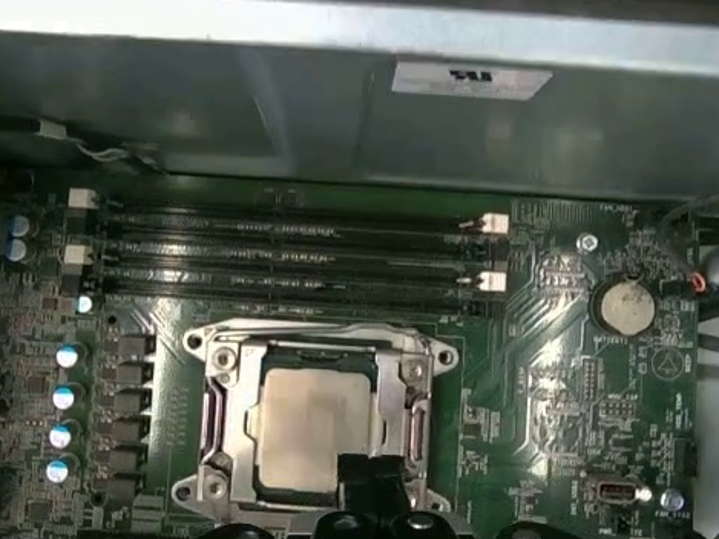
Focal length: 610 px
Q: how far is it point column 284, row 414 to the cpu cover located at column 411, row 369
A rough figure will do.
A: about 5 centimetres
Q: How far back from the lens is point column 679, row 473? A rough figure will do.
A: about 23 centimetres
Q: Check whether the distance from the camera to the cpu cover located at column 411, row 369 is below 9.4 centimetres.
A: no
Q: I'd like the distance from the camera to point column 284, row 414. A rough figure will do.
A: about 22 centimetres
Q: I want the one farther from the camera, point column 453, row 55 or point column 51, row 460.
A: point column 51, row 460
Q: i need the depth for point column 373, row 262
A rough figure will do.
A: about 23 centimetres
Q: What is the distance between the camera and point column 305, row 339? A rough figure will do.
A: about 23 centimetres
